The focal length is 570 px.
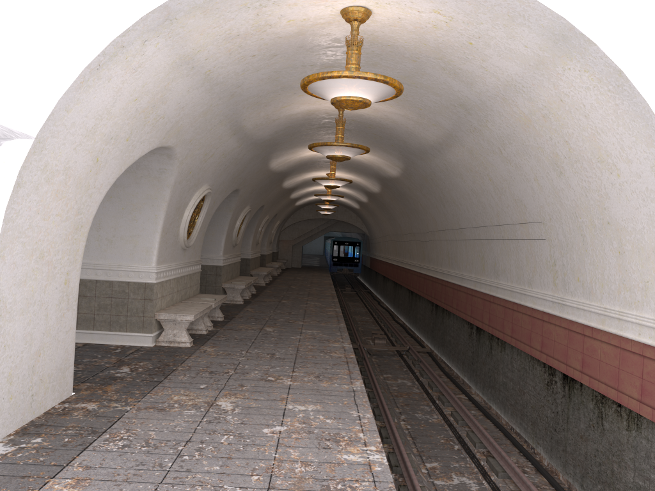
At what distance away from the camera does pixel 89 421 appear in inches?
203

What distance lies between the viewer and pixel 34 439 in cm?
465

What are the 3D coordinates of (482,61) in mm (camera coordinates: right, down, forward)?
(1603, -1900, 5862)

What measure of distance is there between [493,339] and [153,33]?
7820 millimetres

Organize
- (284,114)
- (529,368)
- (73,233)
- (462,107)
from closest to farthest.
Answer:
(73,233) → (462,107) → (529,368) → (284,114)

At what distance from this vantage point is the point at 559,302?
282 inches

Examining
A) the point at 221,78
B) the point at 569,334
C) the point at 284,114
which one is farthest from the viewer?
the point at 284,114

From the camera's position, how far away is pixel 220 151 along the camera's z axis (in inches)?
370

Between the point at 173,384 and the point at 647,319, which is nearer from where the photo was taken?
the point at 647,319

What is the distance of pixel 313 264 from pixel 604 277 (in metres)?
34.9

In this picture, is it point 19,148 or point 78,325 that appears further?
point 78,325

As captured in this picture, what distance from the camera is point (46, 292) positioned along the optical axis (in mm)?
5235

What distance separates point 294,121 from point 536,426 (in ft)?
20.7

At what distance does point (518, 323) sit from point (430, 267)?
6.96m

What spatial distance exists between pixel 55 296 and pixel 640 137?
544 centimetres

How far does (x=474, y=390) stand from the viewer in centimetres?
1093

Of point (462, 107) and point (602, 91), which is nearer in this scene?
point (602, 91)

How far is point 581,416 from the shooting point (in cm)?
669

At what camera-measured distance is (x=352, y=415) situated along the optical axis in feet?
19.0

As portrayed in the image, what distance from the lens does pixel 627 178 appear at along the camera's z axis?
205 inches

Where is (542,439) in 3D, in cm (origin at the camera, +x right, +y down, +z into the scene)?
(295, 266, 777)

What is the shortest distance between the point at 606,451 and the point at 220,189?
818 cm

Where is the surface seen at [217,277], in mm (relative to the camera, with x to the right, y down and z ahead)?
(-2857, 820, 14686)
